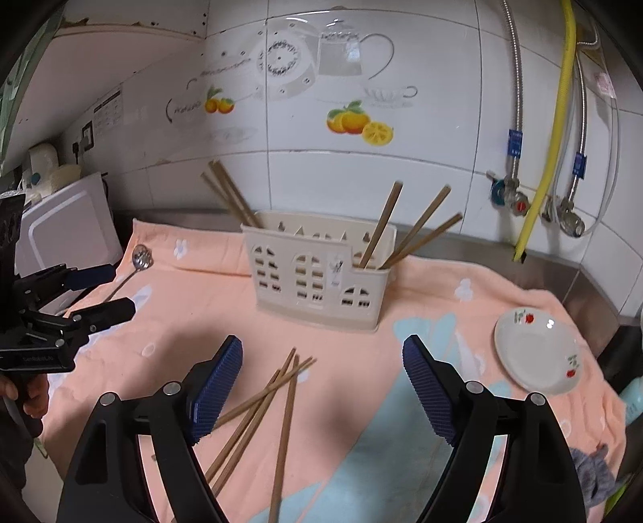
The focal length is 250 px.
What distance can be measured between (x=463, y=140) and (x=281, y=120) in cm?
28.1

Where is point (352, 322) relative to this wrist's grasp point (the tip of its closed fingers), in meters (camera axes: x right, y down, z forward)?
(0.043, 0.032, 0.211)

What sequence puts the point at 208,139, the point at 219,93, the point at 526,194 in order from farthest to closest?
the point at 208,139 → the point at 219,93 → the point at 526,194

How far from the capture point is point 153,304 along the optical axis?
1.243 feet

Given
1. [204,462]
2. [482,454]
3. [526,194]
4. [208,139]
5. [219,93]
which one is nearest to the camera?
[482,454]

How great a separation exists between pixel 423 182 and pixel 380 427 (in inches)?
13.32

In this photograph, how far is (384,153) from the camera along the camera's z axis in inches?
12.94

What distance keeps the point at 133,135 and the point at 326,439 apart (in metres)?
0.687

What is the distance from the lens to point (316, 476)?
0.181 metres

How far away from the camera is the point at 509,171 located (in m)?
0.259

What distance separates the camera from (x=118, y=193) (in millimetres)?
491

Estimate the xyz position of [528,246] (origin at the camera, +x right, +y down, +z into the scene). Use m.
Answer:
(0.373, -0.049, 0.327)

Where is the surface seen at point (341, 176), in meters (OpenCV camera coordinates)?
(0.032, -0.151, 0.365)

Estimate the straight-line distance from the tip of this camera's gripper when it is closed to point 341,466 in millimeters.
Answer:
167

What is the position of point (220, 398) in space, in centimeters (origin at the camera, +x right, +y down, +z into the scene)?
(-4.0, 4.9, 8.2)

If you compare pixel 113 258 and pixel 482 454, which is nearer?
pixel 482 454

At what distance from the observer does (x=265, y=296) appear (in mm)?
362

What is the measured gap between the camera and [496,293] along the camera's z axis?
1.140ft

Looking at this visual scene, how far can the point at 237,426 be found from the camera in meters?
0.223

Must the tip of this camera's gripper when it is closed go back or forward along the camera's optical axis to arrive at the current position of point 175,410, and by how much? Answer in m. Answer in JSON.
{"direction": "back", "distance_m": 0.068}

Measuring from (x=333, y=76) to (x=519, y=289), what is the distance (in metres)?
0.458

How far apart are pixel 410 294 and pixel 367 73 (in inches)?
14.21

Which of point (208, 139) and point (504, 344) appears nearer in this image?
point (504, 344)

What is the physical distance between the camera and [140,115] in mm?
355

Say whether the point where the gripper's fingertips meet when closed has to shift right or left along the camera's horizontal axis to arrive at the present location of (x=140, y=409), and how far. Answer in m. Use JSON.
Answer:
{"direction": "left", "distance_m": 0.063}

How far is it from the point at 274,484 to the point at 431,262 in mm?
371

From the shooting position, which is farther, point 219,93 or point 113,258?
point 113,258
